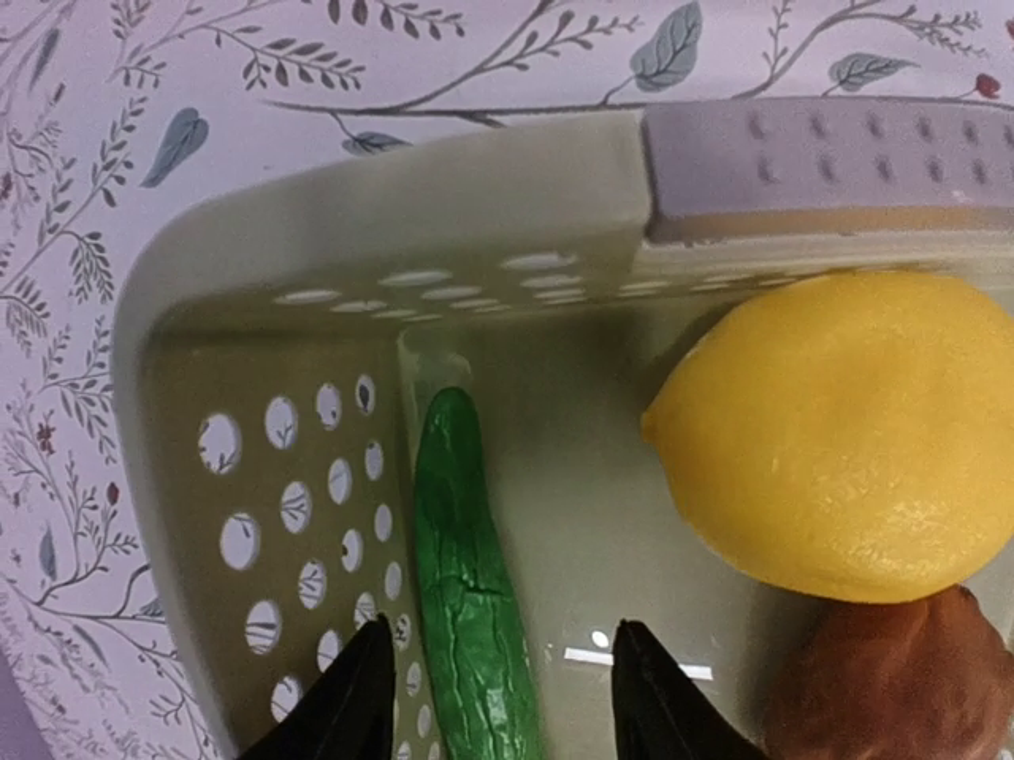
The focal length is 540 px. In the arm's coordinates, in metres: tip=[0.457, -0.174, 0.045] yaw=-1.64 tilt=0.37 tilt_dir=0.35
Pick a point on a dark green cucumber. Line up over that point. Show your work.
Dark green cucumber: pixel (472, 632)
Spot straight below the gripper: (529, 556)
Error right in the image ≈ -0.011 m
Error up in the image ≈ -0.015 m
Image right, in the arm's axes = (cos(yaw), sin(yaw)) = (cos(-1.64), sin(-1.64)) = (-0.069, -0.998)
Image up, in the arm's axes = (-sin(yaw), cos(yaw)) = (0.998, -0.069)
Move = error right * image right + error up * image up = -0.011 * (-0.069, -0.998) + (-0.015) * (0.998, -0.069) = (-0.014, 0.012) m
Goal = tip + move = (0.457, -0.174) + (-0.014, 0.012) = (0.443, -0.162) m
Distance to move = sqrt((-0.014)^2 + 0.012^2) = 0.018 m
Lined up to begin with (within 0.02 m)? 0.018 < 0.02, so yes
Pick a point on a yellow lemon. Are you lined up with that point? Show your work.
Yellow lemon: pixel (832, 431)
Spot straight below the gripper: (529, 556)
Error right in the image ≈ 0.052 m
Error up in the image ≈ 0.045 m
Image right, in the arm's axes = (cos(yaw), sin(yaw)) = (cos(-1.64), sin(-1.64)) = (-0.069, -0.998)
Image up, in the arm's axes = (-sin(yaw), cos(yaw)) = (0.998, -0.069)
Move = error right * image right + error up * image up = 0.052 * (-0.069, -0.998) + 0.045 * (0.998, -0.069) = (0.041, -0.055) m
Goal = tip + move = (0.457, -0.174) + (0.041, -0.055) = (0.498, -0.229) m
Distance to move = sqrt(0.041^2 + (-0.055)^2) = 0.069 m
Lined up (within 0.02 m)? 0.069 >= 0.02, so no
